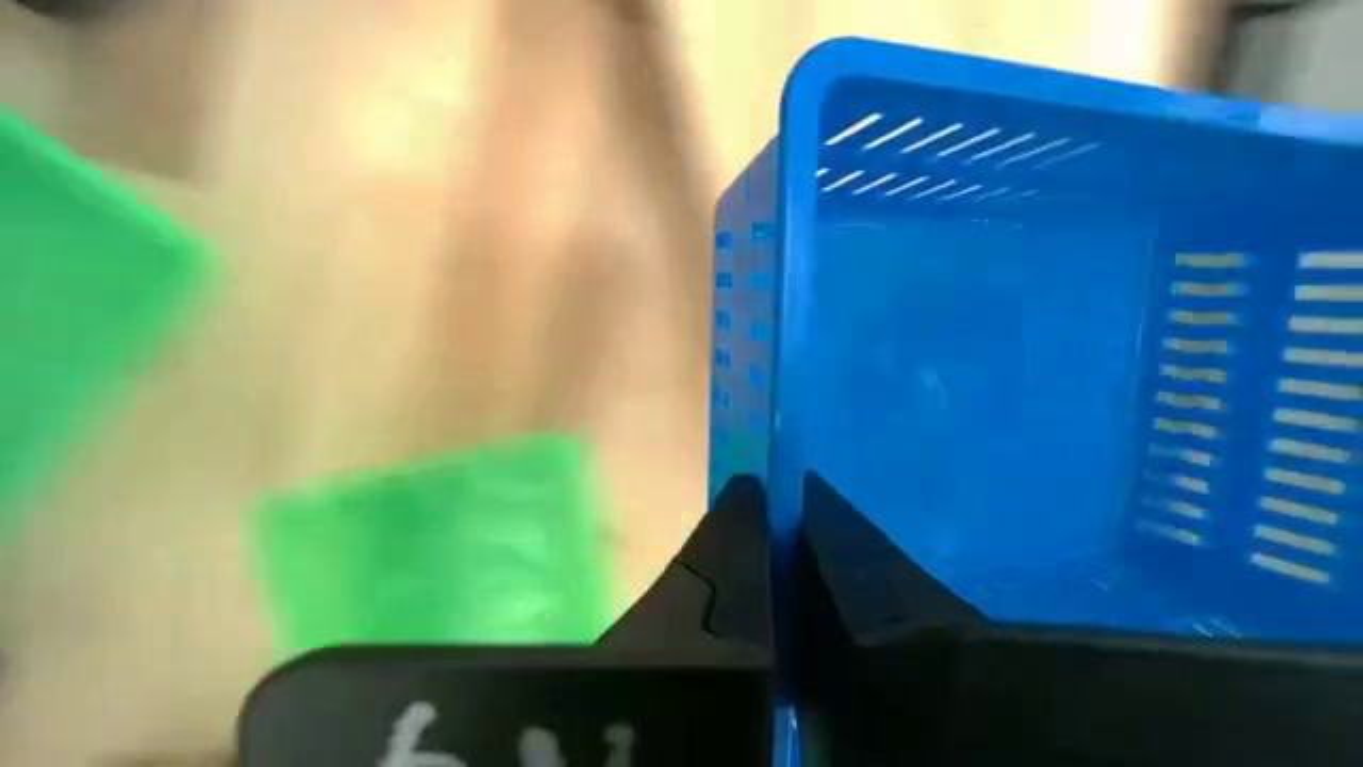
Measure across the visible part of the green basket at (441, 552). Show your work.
Physical size ≈ 14.9 cm
Opposite edges: (261, 549), (603, 538)
Size in pixels = √((603 − 261)² + (549 − 538)²) = 342 px
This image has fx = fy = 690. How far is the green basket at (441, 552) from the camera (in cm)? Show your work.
Distance from the camera = focal length × physical size ÷ size in pixels = 690 × 14.9 ÷ 342 = 30.1 cm
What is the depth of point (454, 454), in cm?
31.2
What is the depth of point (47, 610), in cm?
25.8
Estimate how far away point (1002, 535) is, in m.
0.21
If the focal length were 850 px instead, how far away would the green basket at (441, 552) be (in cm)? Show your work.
Distance from the camera = focal length × physical size ÷ size in pixels = 850 × 14.9 ÷ 342 = 37.0 cm
